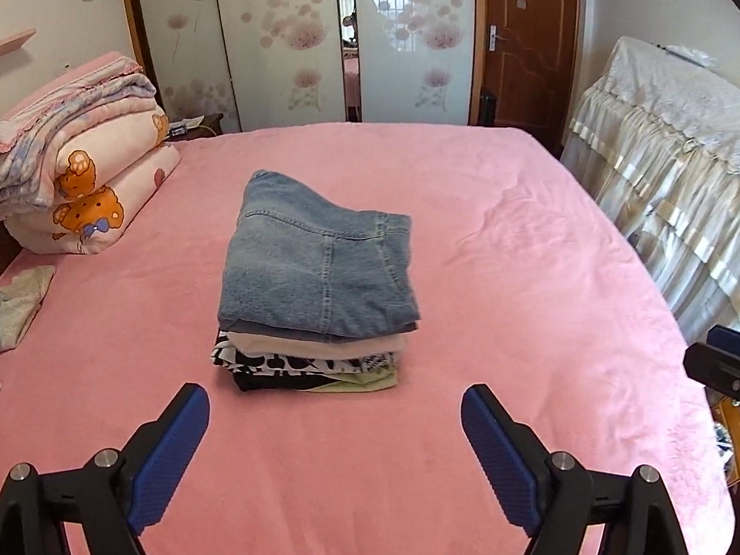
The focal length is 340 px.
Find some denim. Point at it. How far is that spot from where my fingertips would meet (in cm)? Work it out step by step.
Where the fingertips would meet: pixel (329, 385), depth ≈ 13.1 cm
Denim: pixel (321, 268), depth ≈ 51.9 cm
Ahead = object depth - fingertip depth = 51.9 - 13.1 = 38.8 cm
Right of the fingertips ≈ -1.2 cm
Down from the fingertips ≈ -7.7 cm
Straight-line distance = sqrt(ahead^2 + right^2 + down^2) = sqrt(38.8^2 + (-1.2)^2 + (-7.7)^2) = 39.6 cm
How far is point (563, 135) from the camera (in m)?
2.204
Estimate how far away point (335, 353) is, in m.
0.494
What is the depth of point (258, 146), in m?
1.259
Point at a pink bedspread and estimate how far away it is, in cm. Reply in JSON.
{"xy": [319, 517], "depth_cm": 39.7}
